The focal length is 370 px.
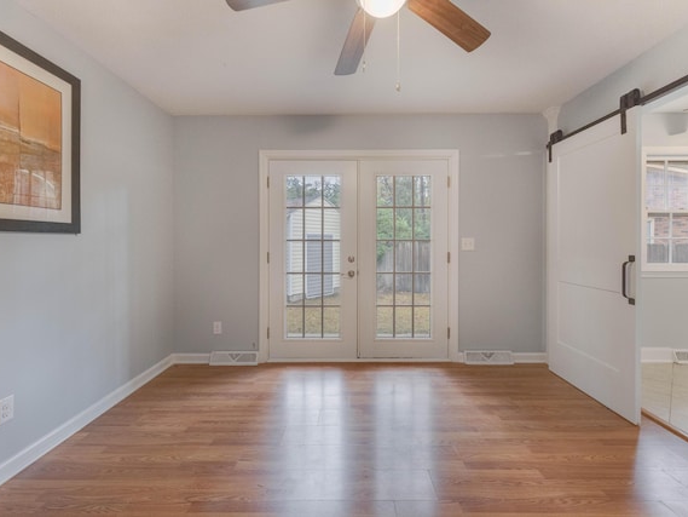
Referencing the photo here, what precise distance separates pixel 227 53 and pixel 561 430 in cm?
326

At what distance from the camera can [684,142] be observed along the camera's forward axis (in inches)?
140

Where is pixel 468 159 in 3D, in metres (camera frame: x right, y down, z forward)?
(1.23, -0.98, 3.60)

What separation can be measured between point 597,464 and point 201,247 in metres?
3.51

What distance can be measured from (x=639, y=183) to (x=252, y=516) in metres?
2.86

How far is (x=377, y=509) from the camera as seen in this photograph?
5.31ft

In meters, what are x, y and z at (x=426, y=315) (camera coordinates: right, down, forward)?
(0.83, 0.57, 3.68)

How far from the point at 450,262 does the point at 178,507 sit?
287 centimetres

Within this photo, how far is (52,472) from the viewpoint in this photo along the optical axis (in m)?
1.95

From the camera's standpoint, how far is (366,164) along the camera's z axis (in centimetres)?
364

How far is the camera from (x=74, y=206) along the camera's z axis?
233 cm

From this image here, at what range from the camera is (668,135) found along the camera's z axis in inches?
140

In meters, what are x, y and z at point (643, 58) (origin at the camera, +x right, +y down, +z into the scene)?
(1.98, -1.32, 2.37)

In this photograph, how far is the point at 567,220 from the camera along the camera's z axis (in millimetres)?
3062

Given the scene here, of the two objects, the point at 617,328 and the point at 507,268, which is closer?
the point at 617,328

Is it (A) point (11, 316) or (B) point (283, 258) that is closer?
(A) point (11, 316)

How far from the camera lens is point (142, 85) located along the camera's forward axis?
2.97 meters

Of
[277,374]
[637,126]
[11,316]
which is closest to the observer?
[11,316]

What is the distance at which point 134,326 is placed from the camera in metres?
3.04

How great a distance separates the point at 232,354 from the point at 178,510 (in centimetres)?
207

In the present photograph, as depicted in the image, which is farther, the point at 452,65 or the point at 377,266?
the point at 377,266

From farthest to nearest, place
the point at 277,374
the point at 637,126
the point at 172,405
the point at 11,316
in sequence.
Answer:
the point at 277,374 → the point at 172,405 → the point at 637,126 → the point at 11,316

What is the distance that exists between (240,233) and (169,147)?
1059 millimetres
